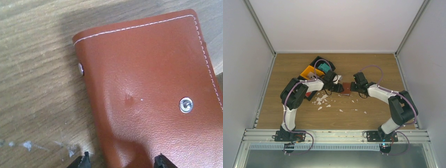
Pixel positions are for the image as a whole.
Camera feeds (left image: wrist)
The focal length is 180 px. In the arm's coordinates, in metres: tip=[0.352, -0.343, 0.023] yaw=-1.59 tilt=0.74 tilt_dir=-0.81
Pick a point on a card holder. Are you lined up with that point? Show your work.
Card holder: at (157, 95)
Going straight down, the gripper lands at: (121, 166)
Offset right in the picture ~ 0.018 m
Offset up in the picture ~ 0.037 m
Picture right, in the arm's axes = (cos(yaw), sin(yaw)) = (cos(-1.59), sin(-1.59)) = (-0.019, -1.000)
Picture up, in the arm's axes = (-sin(yaw), cos(yaw)) = (1.000, -0.019)
Move = offset right * picture right + offset up * picture up = 0.018 * (-0.019, -1.000) + 0.037 * (1.000, -0.019) = (0.037, -0.019) m
Goal = tip + move = (0.352, -0.343) + (0.037, -0.019) = (0.389, -0.362) m
Distance to move = sqrt(0.037**2 + (-0.019)**2) = 0.042 m
Lined up (within 0.02 m)? 0.042 >= 0.02, so no
